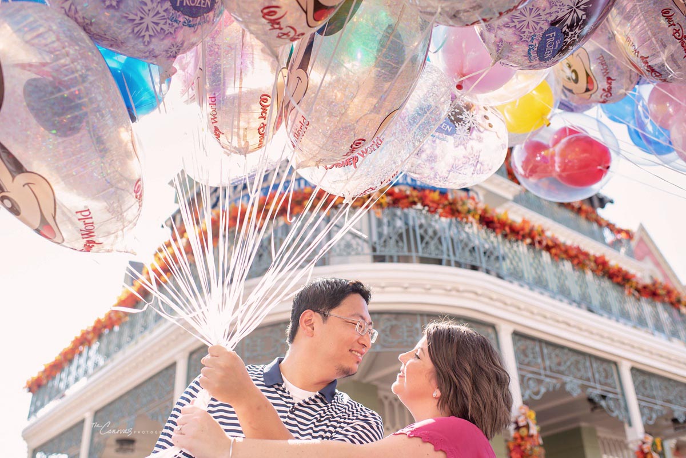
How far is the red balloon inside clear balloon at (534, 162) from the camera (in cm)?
370.3
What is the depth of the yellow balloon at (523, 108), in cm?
317.8
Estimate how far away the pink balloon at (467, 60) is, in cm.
256.2
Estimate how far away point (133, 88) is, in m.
2.104
